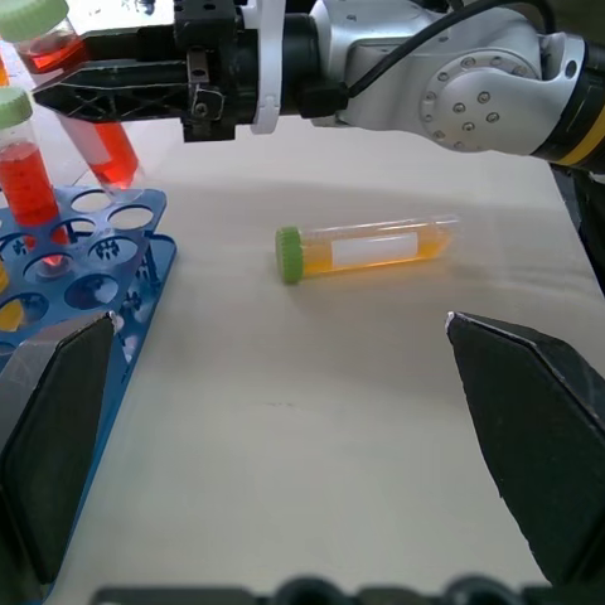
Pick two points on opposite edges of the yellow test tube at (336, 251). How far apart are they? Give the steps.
Actual size ≈ 11.4 cm
Opposite edges: (276, 256), (447, 244)
Size in the image = √((447 − 276)² + (256 − 244)²) = 171 px
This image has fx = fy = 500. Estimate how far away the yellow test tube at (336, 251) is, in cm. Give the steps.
Depth = focal length × actual size ÷ size in the image = 500 × 11.4 ÷ 171 = 33.3 cm
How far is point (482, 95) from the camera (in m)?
0.233
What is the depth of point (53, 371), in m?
0.072
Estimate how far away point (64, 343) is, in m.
0.078
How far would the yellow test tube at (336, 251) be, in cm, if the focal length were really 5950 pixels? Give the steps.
Depth = focal length × actual size ÷ size in the image = 5950 × 11.4 ÷ 171 = 396.7 cm
